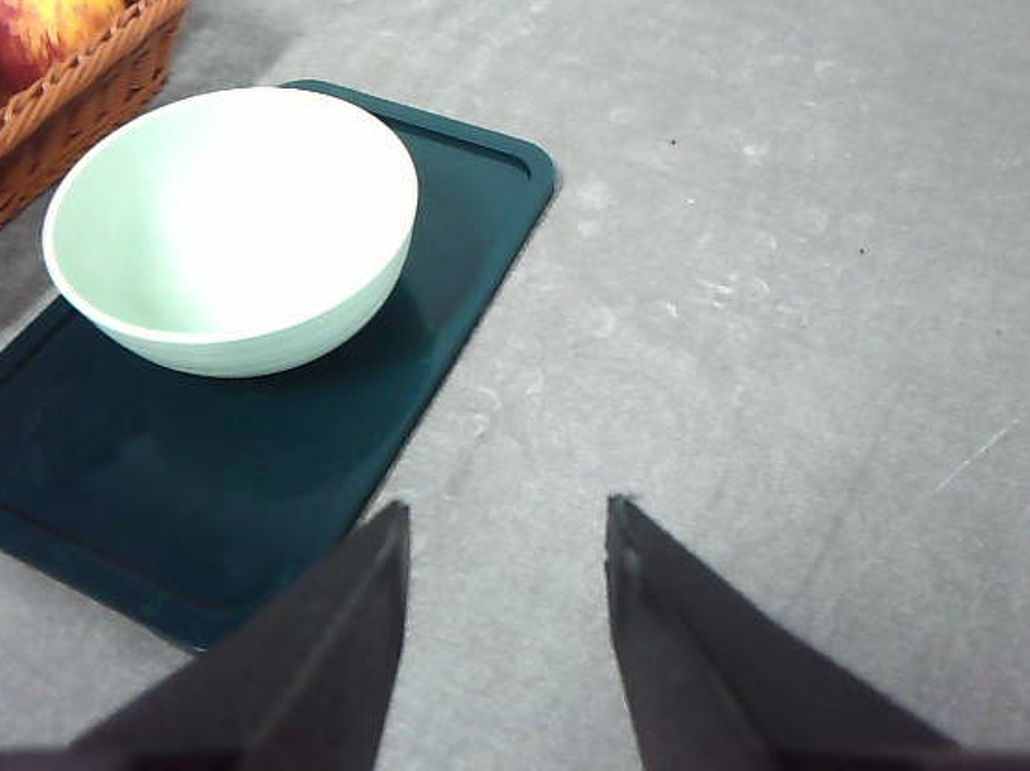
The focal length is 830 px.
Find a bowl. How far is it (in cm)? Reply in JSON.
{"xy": [227, 235], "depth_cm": 35.6}
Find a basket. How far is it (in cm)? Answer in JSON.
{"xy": [6, 144], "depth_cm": 33.0}
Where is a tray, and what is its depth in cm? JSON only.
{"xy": [176, 495], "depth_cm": 30.0}
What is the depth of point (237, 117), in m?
0.351
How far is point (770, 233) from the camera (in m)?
0.386
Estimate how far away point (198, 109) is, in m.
0.345
